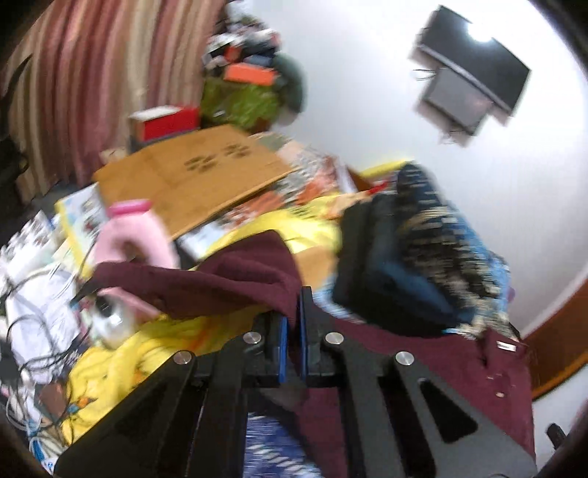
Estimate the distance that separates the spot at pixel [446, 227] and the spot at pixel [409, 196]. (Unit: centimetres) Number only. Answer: 8.7
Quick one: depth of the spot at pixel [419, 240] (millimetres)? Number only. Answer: 253
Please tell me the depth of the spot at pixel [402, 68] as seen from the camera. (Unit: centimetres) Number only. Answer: 98.9
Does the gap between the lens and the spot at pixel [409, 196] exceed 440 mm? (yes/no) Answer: no
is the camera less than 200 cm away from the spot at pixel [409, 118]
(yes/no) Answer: yes
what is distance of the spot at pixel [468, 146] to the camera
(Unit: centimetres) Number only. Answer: 103.0
